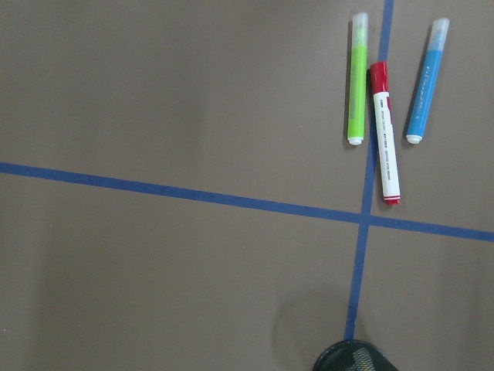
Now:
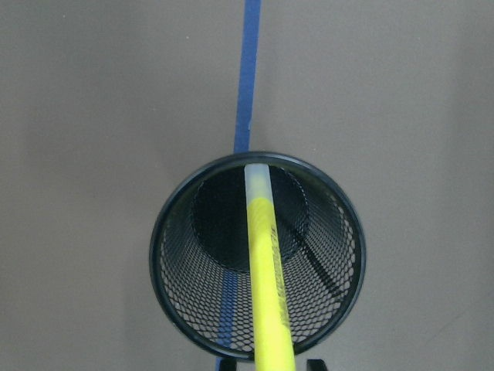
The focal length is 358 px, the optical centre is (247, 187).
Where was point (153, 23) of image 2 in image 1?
[299, 255]
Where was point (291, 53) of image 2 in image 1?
[384, 278]
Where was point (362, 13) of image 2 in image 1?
[428, 255]
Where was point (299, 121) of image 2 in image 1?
[388, 321]
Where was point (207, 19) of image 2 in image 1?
[333, 255]
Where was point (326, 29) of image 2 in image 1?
[406, 264]
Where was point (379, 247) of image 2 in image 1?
out of view
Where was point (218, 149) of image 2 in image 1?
[335, 338]
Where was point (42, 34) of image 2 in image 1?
[228, 259]
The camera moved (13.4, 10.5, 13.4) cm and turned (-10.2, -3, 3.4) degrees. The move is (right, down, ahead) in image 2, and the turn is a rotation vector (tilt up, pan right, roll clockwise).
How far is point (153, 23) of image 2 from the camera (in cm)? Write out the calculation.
Same point in image 1: (299, 255)
Lens distortion: small
With the camera's turn undone = (299, 255) rotated by (10.2, 3, -3.4) degrees = (319, 187)
Disparity in x = 319 − 153 = 166 px
Pixels from centre = 319 − 247 = 72 px
Depth = (focal length × move right − pixels from centre × move ahead) / disparity = (358 × 13.4 − 72 × 13.4) / 166 = (4797.2 − 964.8) / 166 = 3832.4 / 166 = 23.1 cm
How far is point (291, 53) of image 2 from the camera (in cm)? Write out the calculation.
Same point in image 1: (384, 278)
Lens distortion: small
With the camera's turn undone = (384, 278) rotated by (10.2, 3, -3.4) degrees = (405, 205)
Disparity in y = 205 − 53 = 152 px
Pixels from centre = 205 − 187 = 18 px
Depth = (focal length × move down − pixels from centre × move ahead) / disparity = (358 × 10.5 − 18 × 13.4) / 152 = (3759 − 241.2) / 152 = 3517.8 / 152 = 23.1 cm
